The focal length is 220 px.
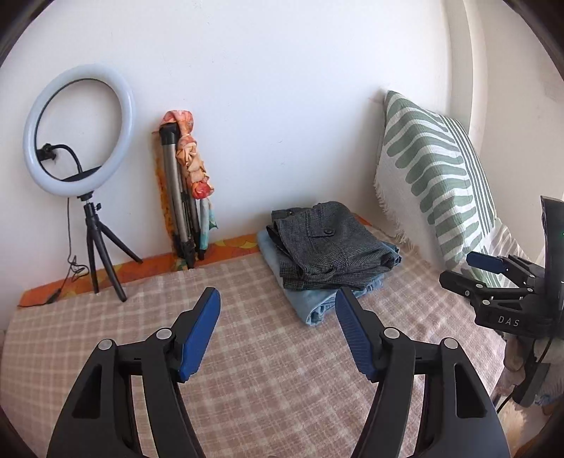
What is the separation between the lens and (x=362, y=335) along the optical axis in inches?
2.91

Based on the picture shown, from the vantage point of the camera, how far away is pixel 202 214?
421mm

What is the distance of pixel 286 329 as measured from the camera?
1.093 feet

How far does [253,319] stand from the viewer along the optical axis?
0.348 metres

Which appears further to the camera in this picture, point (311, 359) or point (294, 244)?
point (294, 244)

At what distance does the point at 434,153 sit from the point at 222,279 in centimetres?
61.0

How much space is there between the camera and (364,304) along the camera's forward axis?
0.374 metres

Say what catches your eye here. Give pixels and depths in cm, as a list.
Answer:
- white wall (282, 88): 40.5 cm

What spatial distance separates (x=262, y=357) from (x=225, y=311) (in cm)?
11.0

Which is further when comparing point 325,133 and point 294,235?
point 325,133

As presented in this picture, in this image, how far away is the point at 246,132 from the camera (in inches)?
16.96

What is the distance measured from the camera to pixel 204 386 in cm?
23.9

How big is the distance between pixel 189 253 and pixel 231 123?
285 millimetres

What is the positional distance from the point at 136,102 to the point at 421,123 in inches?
26.89

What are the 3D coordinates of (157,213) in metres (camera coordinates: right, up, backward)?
(-0.273, 0.046, -0.435)

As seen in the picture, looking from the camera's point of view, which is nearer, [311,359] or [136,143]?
[311,359]

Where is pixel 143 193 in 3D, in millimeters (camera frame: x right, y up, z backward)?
(-290, 86, -398)

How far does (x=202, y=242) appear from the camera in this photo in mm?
434
